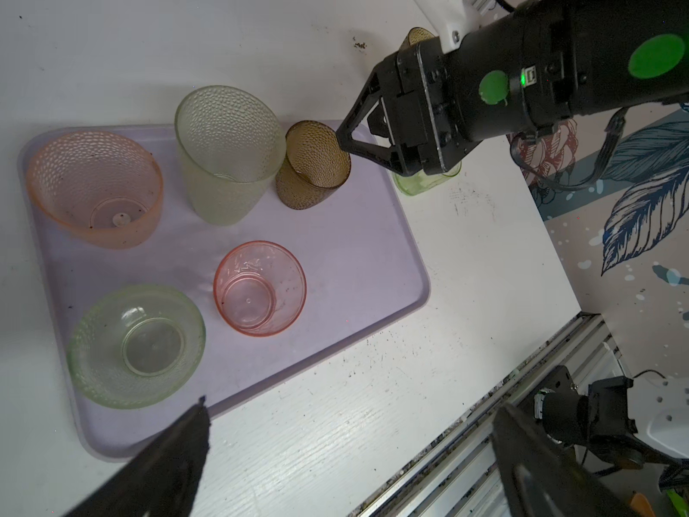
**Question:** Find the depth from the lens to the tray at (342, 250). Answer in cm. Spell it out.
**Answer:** thirty-seven centimetres

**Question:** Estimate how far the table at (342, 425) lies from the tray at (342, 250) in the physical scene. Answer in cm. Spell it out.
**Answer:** nineteen centimetres

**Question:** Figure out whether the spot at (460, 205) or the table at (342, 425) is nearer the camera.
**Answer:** the table at (342, 425)

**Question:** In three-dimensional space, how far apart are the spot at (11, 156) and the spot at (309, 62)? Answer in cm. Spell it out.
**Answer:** thirty-five centimetres

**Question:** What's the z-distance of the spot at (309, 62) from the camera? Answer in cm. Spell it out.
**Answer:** forty-three centimetres

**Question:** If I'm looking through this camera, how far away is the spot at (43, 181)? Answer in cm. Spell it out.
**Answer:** twenty centimetres

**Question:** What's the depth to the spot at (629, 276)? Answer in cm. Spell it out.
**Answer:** fifty-six centimetres

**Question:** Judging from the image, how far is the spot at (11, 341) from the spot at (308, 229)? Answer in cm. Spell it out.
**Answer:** twenty-six centimetres

